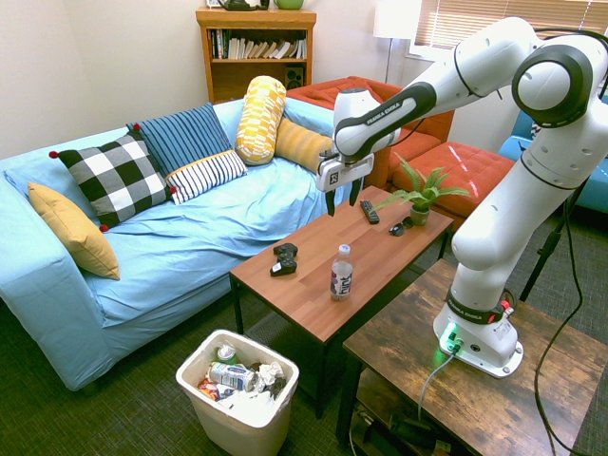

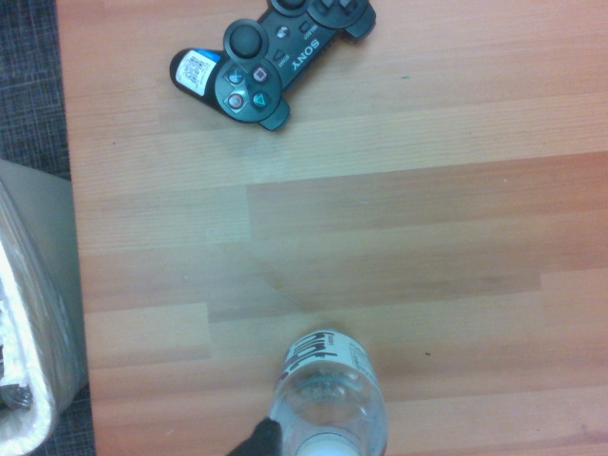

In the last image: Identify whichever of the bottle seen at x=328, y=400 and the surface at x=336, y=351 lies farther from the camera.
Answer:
Ranking the bottle seen at x=328, y=400 and the surface at x=336, y=351 by depth, the farther comes out as the surface at x=336, y=351.
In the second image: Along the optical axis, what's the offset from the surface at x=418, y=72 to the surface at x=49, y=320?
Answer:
The front-to-back separation from the surface at x=418, y=72 back to the surface at x=49, y=320 is 10.9 cm.
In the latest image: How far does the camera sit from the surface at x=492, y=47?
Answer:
The estimated depth of the surface at x=492, y=47 from the camera is 43.4 cm.
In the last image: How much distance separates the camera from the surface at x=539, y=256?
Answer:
Judging by eye, the surface at x=539, y=256 is 43.0 cm from the camera.
